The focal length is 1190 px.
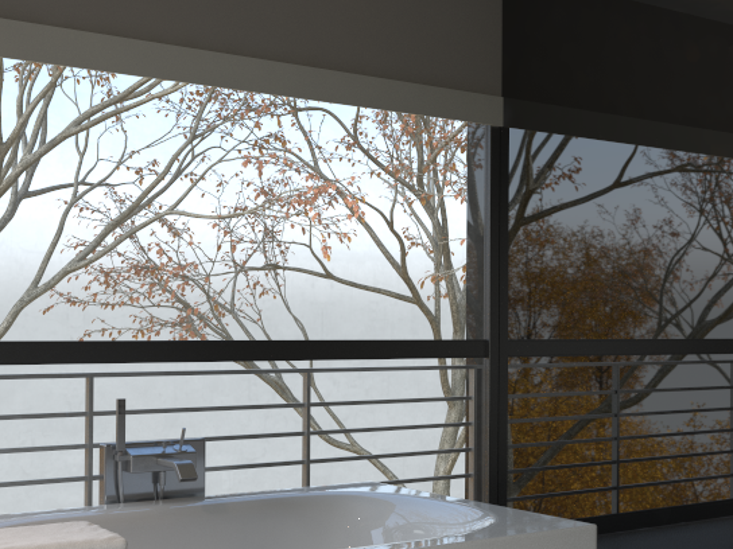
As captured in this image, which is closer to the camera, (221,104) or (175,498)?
(175,498)

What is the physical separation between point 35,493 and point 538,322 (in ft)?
8.77

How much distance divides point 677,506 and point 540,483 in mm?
876

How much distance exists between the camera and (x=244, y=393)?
22.7ft

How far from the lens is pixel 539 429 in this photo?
230 inches

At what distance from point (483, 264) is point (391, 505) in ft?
20.5

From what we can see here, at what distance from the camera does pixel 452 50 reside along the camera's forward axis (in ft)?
19.6

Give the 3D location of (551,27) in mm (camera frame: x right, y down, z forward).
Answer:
(911, -1213, 5854)

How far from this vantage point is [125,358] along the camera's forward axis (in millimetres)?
5016

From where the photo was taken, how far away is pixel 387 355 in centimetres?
575

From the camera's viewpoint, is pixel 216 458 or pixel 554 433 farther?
pixel 216 458

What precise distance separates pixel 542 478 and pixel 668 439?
33.8 inches

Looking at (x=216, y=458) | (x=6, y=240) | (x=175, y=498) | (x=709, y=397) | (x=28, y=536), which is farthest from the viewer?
(x=216, y=458)

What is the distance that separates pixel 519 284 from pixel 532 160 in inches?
24.6

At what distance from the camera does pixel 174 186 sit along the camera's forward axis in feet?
22.7

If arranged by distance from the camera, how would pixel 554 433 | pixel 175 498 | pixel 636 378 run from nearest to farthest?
pixel 175 498 → pixel 636 378 → pixel 554 433

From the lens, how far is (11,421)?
20.1 feet

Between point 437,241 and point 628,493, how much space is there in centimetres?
1727

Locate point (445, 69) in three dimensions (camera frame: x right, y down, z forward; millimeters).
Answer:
(395, -1021, 5959)

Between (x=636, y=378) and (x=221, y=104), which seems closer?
(x=636, y=378)

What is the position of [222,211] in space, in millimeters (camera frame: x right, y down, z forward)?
(-828, -362, 7012)

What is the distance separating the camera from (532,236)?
592 centimetres

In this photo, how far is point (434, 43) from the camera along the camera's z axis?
5.92 metres
